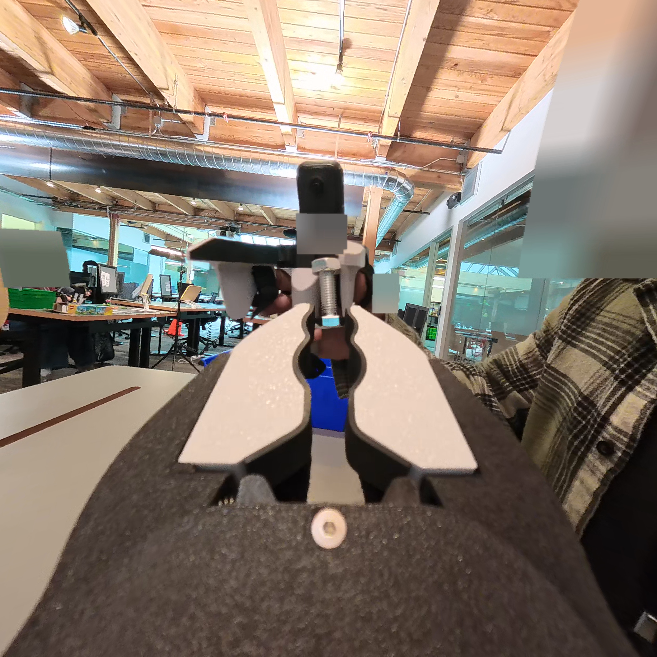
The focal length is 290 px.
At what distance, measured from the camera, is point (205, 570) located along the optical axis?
0.044m

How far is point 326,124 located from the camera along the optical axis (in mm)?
3829

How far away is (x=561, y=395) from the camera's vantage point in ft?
0.976

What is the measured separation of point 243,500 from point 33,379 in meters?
2.864

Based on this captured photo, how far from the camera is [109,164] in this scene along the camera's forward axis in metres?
4.342

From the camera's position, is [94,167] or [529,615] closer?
[529,615]

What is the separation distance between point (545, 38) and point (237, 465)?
3.819 meters

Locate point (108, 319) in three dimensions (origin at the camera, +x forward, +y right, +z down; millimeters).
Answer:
(2104, -1576, -56)

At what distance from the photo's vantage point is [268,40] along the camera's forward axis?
7.720 feet

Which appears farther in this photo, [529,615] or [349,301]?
[349,301]

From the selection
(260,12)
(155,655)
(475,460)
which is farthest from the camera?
(260,12)

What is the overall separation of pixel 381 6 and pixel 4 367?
4237 millimetres

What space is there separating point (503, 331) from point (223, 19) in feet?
14.242

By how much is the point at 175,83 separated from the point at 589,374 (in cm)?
439.1

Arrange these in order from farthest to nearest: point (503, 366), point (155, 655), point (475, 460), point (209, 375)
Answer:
point (503, 366) > point (209, 375) > point (475, 460) > point (155, 655)

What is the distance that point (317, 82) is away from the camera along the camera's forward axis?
3.169 metres

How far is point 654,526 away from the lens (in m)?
0.199

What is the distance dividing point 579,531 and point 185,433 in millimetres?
325

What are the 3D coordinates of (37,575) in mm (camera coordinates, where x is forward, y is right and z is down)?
(218, -216, 185)

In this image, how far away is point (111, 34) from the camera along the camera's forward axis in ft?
9.663

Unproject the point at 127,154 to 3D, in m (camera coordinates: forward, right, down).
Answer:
(3.876, -2.643, -2.291)

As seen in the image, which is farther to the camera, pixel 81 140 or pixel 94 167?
pixel 94 167

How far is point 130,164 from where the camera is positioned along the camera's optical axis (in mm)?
4319
